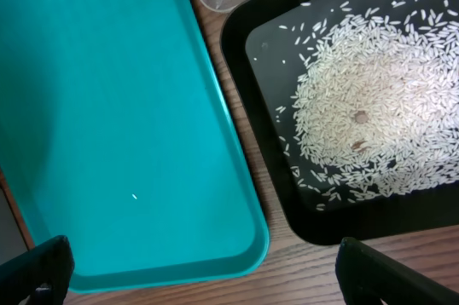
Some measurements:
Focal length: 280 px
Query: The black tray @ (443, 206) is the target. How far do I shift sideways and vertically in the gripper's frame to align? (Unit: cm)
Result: Right: 17 centimeters / down: 5 centimeters.
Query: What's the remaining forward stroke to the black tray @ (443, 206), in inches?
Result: About 4 inches.
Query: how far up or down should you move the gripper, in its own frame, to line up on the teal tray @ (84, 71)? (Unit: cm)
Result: Up: 3 centimeters.
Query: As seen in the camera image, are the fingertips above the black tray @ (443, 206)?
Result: No.
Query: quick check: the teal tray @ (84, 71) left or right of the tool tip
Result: Left.
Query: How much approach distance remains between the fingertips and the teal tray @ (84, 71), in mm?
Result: About 225 millimeters.
